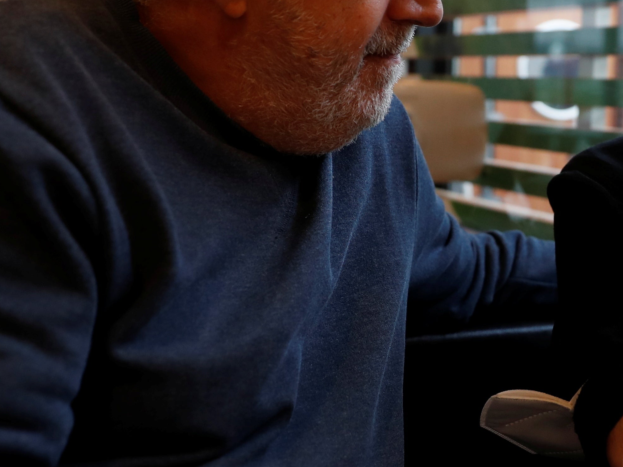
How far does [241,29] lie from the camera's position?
3.68ft

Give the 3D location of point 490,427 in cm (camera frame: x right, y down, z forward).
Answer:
(21, 23, 131)

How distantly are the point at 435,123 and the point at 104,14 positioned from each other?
4.82 feet

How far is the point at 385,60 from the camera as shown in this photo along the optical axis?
3.79ft

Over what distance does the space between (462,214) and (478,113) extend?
260 mm

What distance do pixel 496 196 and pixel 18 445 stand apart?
210 centimetres

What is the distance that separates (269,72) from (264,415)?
0.33 metres

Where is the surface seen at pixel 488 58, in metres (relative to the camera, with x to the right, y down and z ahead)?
(0.46, -0.46, 2.87)

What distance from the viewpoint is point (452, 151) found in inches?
98.6

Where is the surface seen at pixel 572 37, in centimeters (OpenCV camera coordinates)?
(65, -49, 269)

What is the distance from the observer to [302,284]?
3.36ft

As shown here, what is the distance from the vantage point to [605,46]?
8.61 feet

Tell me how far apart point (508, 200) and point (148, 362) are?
1902mm

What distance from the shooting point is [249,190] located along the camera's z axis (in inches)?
40.7

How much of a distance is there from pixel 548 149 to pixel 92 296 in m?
2.00

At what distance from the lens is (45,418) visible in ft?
2.49

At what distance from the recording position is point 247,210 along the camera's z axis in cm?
102

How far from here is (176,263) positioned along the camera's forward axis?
0.93 metres
